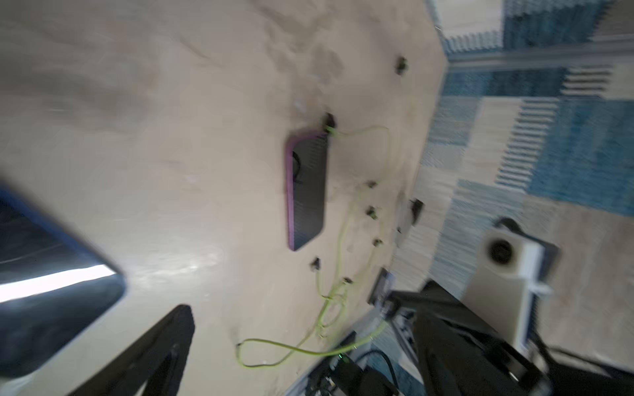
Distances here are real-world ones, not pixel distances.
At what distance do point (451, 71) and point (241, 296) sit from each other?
729 millimetres

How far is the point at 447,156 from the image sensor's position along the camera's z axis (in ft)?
2.068

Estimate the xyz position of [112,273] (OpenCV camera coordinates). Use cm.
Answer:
(-13.5, 5.3, 15.4)

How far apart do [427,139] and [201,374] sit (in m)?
0.705

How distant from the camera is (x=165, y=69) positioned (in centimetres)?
14.6

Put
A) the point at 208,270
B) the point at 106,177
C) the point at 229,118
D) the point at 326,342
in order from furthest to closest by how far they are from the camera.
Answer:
the point at 326,342
the point at 208,270
the point at 229,118
the point at 106,177

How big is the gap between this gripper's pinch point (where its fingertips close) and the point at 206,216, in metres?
0.137

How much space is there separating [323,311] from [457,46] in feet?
2.154

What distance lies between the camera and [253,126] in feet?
0.670

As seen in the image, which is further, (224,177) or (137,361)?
(224,177)

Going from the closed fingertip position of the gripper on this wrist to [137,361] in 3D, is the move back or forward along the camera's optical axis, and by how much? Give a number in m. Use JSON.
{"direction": "back", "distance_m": 0.029}

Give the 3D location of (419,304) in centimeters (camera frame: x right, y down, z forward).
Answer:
(9.3, 8.6, 18.1)

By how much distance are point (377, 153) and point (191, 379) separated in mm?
393

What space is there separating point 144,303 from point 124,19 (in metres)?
0.184

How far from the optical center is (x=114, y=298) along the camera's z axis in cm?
15.5

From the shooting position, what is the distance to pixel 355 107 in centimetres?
31.5

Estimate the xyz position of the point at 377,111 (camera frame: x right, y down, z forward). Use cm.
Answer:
(11.7, -12.6, 36.6)

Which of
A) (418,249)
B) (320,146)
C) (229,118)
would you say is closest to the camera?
(229,118)

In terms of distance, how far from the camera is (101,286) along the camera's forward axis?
149mm

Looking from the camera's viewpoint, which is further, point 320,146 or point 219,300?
point 320,146

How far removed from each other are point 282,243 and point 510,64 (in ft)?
2.253

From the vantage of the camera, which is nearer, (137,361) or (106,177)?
(137,361)

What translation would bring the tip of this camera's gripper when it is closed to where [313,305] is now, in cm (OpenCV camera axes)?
(1.2, 13.3, 28.7)

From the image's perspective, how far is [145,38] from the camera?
0.442ft

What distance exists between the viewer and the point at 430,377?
0.269 ft

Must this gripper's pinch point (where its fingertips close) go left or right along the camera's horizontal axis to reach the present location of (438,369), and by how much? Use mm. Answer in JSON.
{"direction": "right", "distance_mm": 48}

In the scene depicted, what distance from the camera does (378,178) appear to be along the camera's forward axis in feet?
1.446
